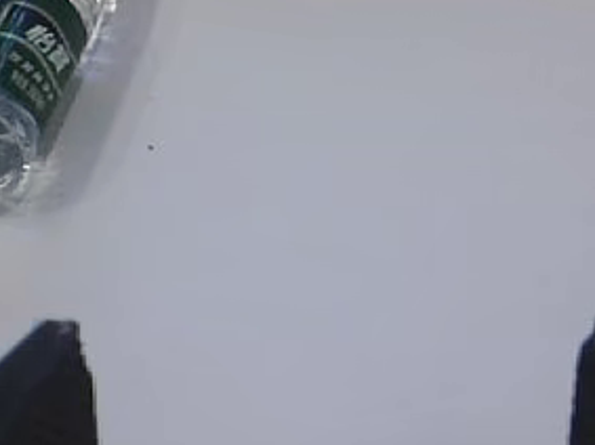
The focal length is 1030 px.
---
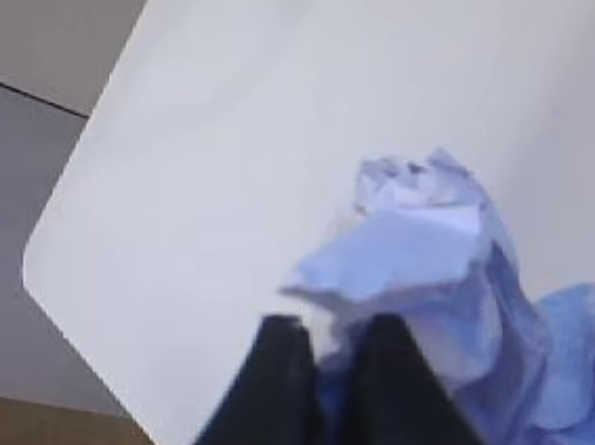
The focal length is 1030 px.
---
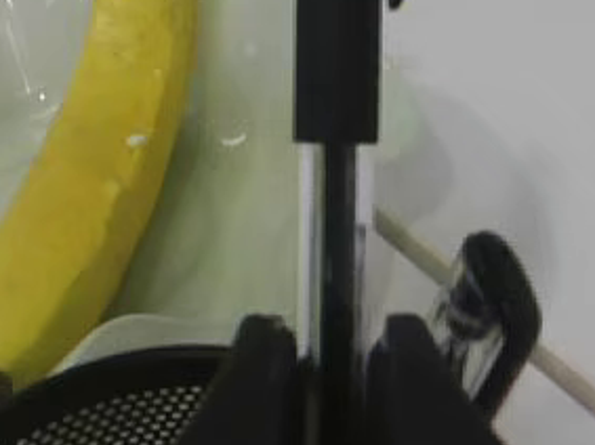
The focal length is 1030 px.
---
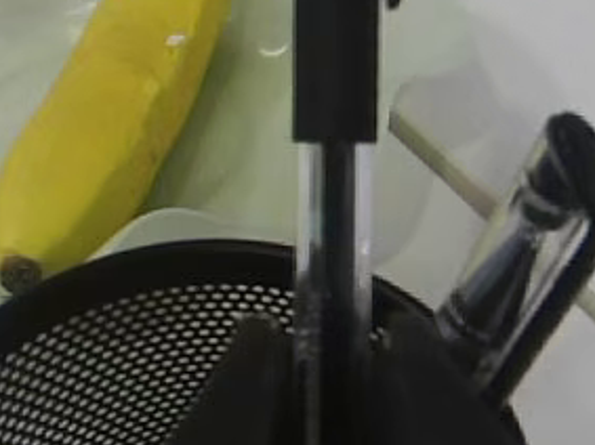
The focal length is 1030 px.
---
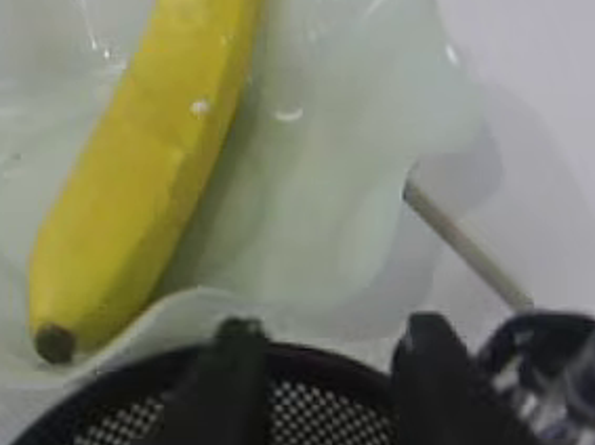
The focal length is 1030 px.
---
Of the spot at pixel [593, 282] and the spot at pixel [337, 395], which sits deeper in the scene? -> spot at pixel [593, 282]
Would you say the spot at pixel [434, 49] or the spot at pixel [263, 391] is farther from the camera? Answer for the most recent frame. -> spot at pixel [434, 49]
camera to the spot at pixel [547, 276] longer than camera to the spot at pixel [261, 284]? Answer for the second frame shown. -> No
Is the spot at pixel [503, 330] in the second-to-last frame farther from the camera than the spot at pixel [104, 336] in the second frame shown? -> No
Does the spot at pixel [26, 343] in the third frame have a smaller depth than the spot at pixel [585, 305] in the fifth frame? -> Yes
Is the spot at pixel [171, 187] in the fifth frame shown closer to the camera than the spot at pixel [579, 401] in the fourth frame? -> No
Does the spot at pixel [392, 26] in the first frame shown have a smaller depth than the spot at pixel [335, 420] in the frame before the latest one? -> No
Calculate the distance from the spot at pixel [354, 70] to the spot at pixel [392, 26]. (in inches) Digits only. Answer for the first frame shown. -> 1.2
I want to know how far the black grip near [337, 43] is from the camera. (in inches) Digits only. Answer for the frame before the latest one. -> 3.9
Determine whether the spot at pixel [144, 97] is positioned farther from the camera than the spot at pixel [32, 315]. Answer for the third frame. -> Yes
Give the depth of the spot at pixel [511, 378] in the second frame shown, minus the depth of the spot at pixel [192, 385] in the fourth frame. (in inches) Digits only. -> -1.7
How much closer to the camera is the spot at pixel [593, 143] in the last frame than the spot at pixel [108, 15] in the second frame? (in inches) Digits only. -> 41.4
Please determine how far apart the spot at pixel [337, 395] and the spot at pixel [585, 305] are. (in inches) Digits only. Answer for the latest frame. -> 6.5
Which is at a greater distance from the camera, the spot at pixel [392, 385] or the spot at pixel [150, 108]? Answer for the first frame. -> spot at pixel [150, 108]
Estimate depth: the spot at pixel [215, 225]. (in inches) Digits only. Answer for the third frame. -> 13.8
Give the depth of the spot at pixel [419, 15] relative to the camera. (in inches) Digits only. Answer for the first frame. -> 17.6
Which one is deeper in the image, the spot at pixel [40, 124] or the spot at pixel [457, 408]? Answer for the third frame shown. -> spot at pixel [40, 124]
